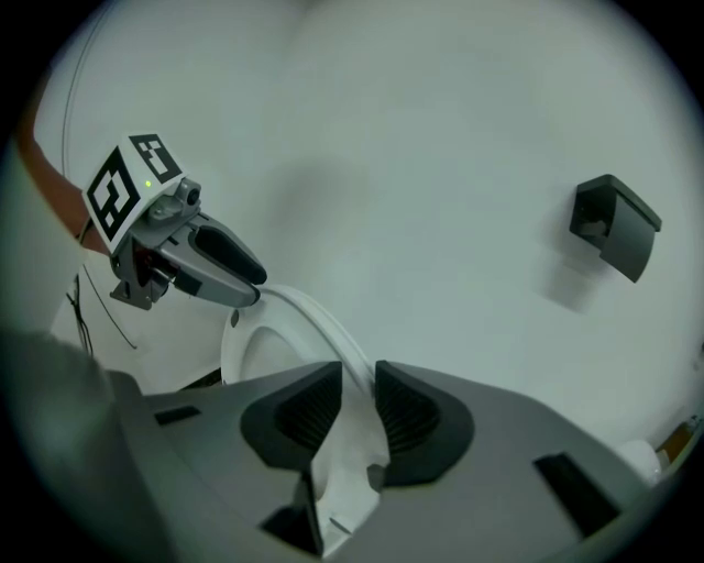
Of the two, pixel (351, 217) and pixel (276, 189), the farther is pixel (276, 189).
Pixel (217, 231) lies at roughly 0.154 meters from the camera.
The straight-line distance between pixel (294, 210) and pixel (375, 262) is 0.265 meters.
